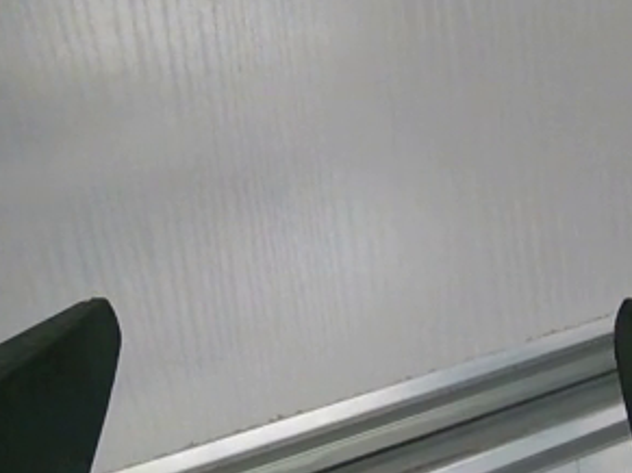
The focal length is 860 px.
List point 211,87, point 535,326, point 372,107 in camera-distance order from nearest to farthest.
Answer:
point 211,87, point 372,107, point 535,326

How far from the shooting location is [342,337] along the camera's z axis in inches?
11.81

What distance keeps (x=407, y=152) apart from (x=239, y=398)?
0.331 ft

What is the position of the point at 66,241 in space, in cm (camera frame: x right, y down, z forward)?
(-7.4, 0.1, 25.8)

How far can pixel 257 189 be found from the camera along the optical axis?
0.28m

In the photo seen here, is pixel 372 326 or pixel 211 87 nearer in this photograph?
pixel 211 87

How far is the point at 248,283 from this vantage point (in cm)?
28.3

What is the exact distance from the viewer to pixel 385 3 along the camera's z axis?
275mm

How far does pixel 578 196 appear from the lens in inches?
12.71

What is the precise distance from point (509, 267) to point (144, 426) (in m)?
0.14

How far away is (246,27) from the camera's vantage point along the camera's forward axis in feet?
0.86

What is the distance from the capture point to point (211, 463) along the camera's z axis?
0.29 m

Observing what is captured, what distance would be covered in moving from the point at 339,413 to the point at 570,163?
0.13m

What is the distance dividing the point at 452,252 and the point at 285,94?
87 mm

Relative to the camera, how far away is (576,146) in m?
0.32

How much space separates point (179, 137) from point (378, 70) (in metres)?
0.07

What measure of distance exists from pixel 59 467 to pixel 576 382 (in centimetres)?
26.5

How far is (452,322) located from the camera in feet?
1.04

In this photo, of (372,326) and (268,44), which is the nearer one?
(268,44)

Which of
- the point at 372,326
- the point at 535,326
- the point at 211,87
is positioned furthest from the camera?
the point at 535,326

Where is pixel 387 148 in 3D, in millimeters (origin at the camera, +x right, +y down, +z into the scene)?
(25, -30, 288)

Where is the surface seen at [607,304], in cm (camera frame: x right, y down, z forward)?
(11.9, 2.8, 34.1)

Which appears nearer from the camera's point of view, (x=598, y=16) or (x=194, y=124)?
(x=194, y=124)
